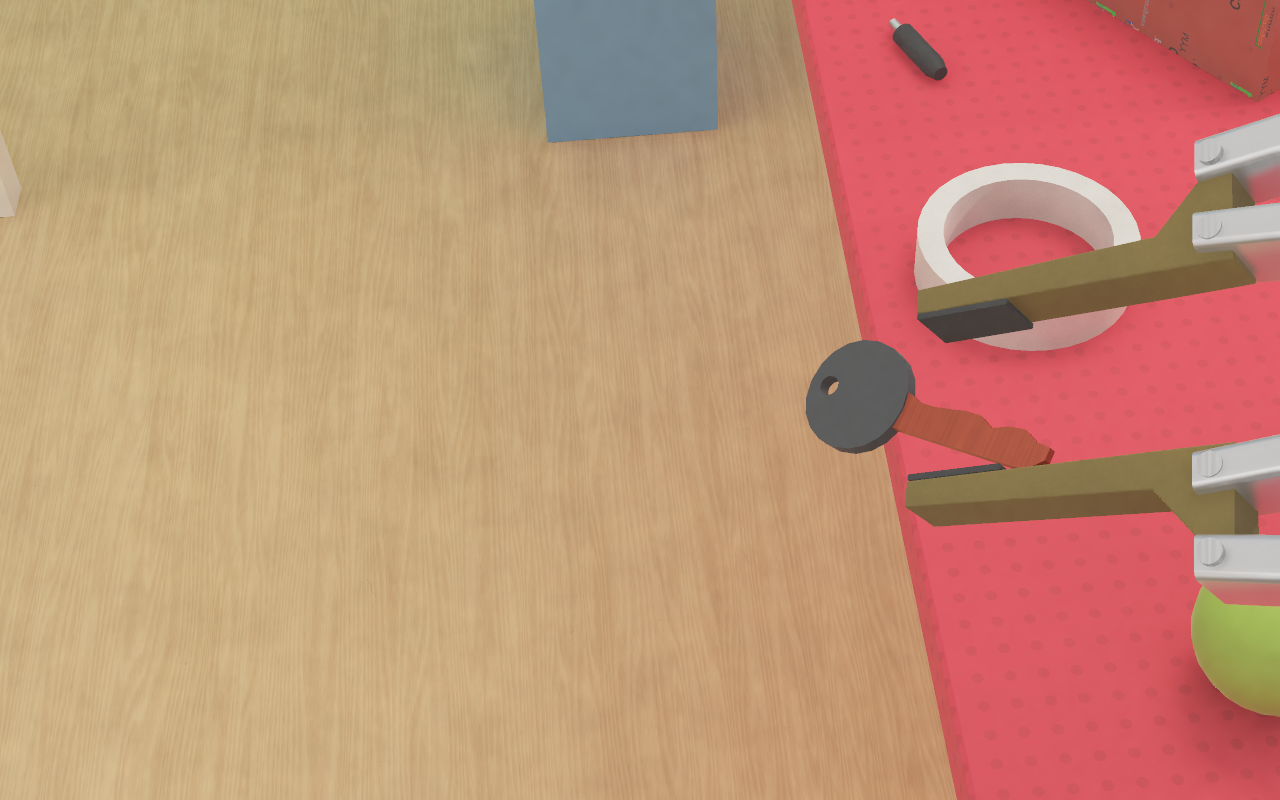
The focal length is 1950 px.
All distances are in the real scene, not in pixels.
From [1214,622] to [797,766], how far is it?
1.074m

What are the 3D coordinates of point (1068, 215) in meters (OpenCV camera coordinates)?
(0.200, -0.086, 0.910)

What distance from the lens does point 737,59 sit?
2451mm

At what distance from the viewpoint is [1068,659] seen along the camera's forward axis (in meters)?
0.751

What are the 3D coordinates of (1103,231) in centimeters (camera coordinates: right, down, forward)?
(21.2, -7.7, 89.2)

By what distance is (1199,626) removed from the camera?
2.351 ft

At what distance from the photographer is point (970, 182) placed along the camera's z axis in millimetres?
905

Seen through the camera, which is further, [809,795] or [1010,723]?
[809,795]

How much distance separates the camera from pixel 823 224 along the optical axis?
2.236 m

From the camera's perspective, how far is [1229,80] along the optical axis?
0.979 metres

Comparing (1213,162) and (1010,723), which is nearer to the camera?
(1213,162)

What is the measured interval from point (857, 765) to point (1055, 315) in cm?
143.2

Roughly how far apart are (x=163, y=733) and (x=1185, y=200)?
5.222 ft

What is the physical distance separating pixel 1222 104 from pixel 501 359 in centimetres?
122.6

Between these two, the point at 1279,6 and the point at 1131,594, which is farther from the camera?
the point at 1279,6

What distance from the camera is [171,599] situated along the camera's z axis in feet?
6.261

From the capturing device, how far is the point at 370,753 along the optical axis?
177.8 centimetres
